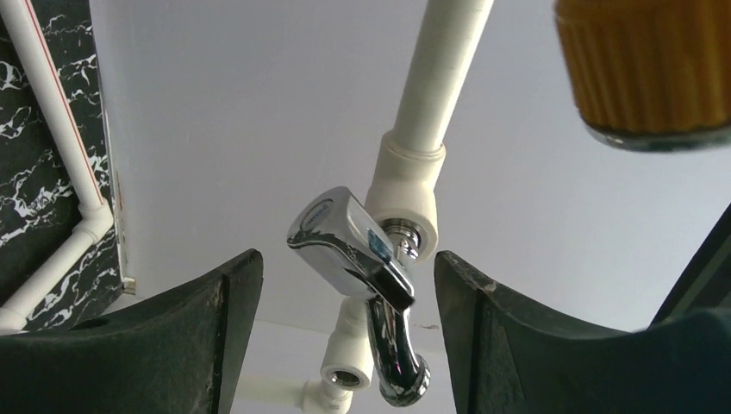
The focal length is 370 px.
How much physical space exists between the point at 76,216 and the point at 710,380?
0.628m

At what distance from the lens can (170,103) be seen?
0.537 meters

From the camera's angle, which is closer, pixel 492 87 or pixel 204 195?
pixel 492 87

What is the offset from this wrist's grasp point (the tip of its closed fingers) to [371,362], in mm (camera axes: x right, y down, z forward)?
(11, 94, 126)

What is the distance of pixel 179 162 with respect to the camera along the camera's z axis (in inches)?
22.90

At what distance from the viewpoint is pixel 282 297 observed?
701 mm

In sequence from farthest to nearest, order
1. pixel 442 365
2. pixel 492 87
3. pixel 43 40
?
pixel 442 365 → pixel 492 87 → pixel 43 40

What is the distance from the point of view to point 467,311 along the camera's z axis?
0.099 meters

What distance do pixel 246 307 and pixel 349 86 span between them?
17.82 inches

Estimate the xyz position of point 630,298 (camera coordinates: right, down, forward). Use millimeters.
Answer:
(485, 162, 679)

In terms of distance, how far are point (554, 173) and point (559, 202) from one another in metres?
0.052

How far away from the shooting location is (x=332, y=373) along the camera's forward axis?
0.275 m

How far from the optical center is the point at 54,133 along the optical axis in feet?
1.368

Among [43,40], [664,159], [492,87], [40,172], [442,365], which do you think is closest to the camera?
[43,40]

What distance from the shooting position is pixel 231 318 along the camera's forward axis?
0.112 meters

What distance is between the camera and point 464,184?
0.585 m

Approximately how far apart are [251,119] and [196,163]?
11.8 cm

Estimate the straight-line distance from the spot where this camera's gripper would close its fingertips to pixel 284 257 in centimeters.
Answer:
52.7

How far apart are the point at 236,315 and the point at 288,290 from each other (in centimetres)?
59.7

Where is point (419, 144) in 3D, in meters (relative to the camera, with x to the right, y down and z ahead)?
(0.025, -0.032, 0.178)

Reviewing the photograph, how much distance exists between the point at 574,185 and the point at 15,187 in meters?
0.728

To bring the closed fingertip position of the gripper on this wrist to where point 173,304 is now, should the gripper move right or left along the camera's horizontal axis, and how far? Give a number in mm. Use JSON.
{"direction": "left", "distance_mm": 37}

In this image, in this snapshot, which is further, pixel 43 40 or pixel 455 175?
pixel 455 175

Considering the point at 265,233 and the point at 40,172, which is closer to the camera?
the point at 40,172

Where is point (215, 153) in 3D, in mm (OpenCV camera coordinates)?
(-233, -89, 575)

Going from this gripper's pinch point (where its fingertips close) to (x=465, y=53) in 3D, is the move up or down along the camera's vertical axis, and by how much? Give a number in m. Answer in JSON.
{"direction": "up", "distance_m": 0.081}

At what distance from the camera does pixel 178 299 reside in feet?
0.299
